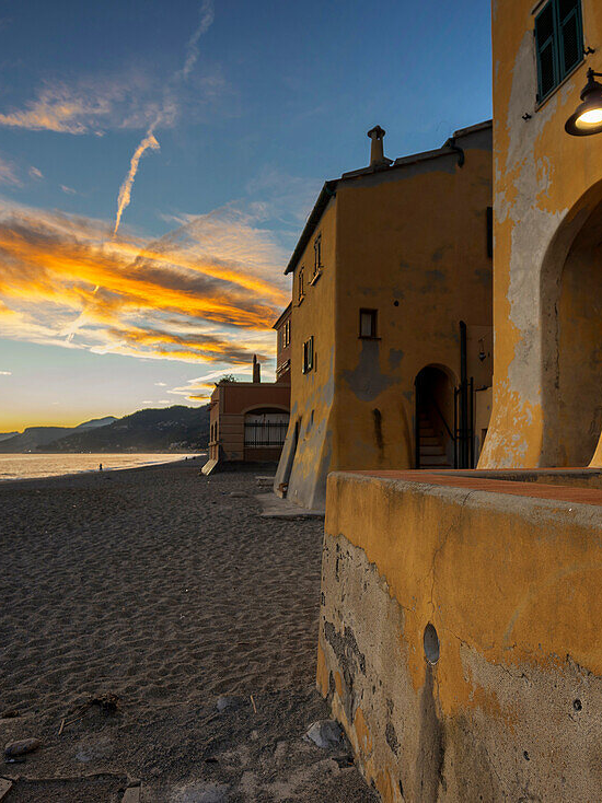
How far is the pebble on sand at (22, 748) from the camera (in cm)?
296.3
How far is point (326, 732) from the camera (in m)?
2.98
